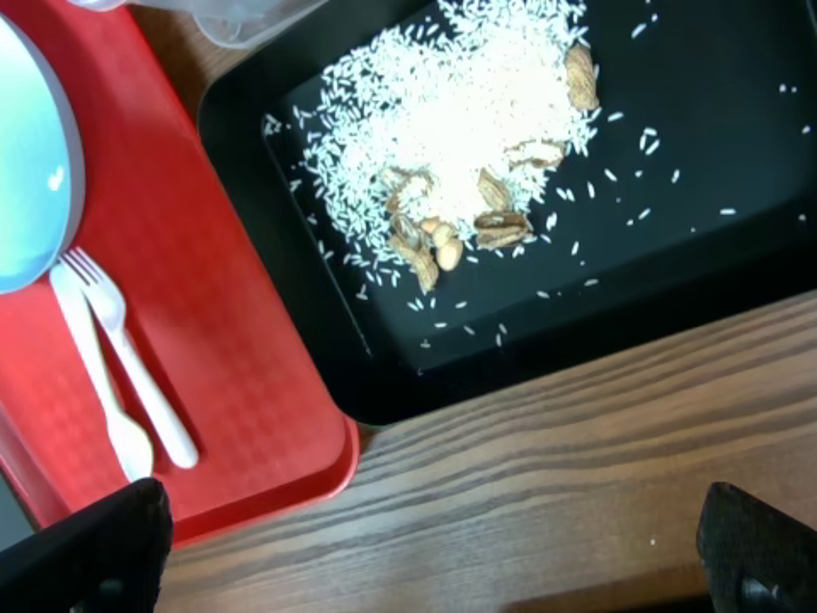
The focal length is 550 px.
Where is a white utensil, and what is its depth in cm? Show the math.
Pixel: (101, 290)
Opposite edges: (77, 249), (193, 464)
Apparent size = √((193 - 77)² + (464 - 249)²) = 244 px
Actual size ≈ 15.8 cm
Distance from the camera = focal length × actual size / apparent size = 550 × 15.8 / 244 = 35.6 cm
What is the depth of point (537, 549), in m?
0.327
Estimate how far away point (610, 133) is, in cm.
24.8
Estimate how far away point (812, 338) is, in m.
0.254
